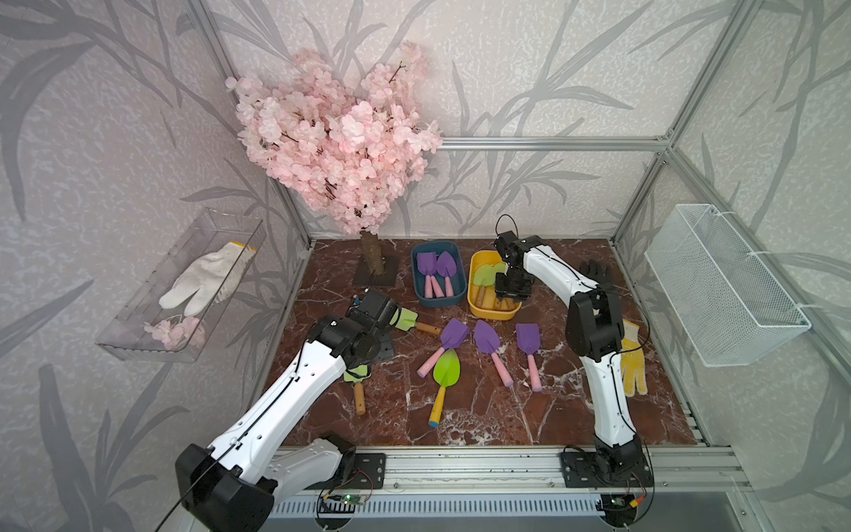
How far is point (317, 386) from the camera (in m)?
0.469
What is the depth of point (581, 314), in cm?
59.5
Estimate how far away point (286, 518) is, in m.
0.699
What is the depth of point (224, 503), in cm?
36.1
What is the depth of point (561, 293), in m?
0.663
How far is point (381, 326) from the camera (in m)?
0.599
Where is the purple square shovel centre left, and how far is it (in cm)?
(430, 271), 111.6 cm
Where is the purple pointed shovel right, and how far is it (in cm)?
(446, 264), 113.5 cm
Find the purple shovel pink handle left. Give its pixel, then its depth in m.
(426, 262), 1.134 m
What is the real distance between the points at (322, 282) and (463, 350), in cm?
53.5
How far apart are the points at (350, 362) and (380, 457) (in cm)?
38.2
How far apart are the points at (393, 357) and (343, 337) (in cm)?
19.5
